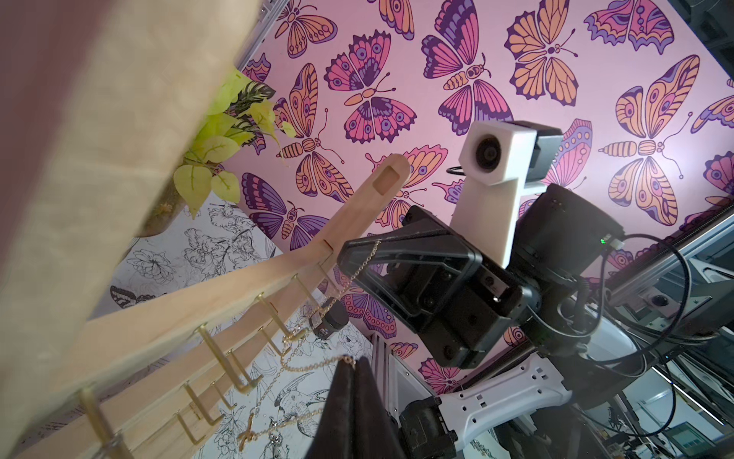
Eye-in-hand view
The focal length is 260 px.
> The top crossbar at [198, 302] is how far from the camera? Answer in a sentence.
The camera sees the top crossbar at [198, 302] at a depth of 0.109 meters.
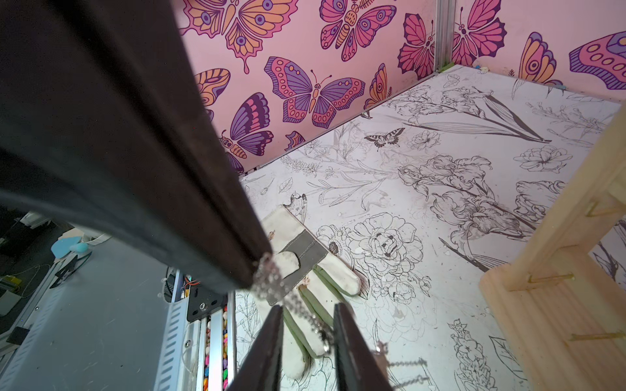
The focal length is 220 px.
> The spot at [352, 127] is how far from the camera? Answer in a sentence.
The camera sees the spot at [352, 127] at a depth of 0.592 meters.
